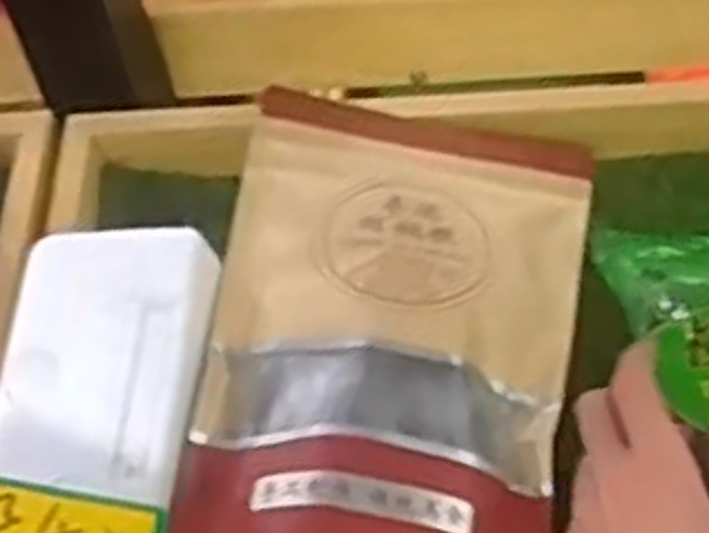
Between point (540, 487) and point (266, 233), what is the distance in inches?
7.89

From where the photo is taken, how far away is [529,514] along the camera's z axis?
595 millimetres

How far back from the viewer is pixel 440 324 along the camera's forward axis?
0.626 m

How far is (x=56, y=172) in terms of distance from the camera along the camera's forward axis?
30.18 inches

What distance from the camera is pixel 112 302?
641 millimetres

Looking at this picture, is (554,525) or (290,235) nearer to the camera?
(554,525)

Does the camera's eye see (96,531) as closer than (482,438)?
Yes

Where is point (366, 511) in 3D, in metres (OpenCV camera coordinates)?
(0.006, 0.112, 0.567)

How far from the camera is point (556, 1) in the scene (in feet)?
2.767

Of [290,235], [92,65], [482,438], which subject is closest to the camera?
[482,438]

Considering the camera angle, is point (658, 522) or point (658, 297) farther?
point (658, 297)

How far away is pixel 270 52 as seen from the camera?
0.868m

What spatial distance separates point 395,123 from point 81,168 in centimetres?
19.2

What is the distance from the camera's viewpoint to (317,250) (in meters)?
0.665

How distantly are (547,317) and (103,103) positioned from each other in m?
0.316

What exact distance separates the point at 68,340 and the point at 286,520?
0.493 feet

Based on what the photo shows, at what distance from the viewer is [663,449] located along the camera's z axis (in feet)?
1.867

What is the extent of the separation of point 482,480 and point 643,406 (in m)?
0.085

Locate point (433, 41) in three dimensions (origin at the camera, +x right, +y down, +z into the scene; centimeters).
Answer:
(5.5, -15.5, 86.7)

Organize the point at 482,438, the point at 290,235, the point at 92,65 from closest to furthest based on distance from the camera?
the point at 482,438 < the point at 290,235 < the point at 92,65

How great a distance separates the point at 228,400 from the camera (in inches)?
24.61

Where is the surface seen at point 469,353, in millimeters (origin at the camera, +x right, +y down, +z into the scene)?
(58, 44, 627)

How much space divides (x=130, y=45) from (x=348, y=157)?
16.5 cm
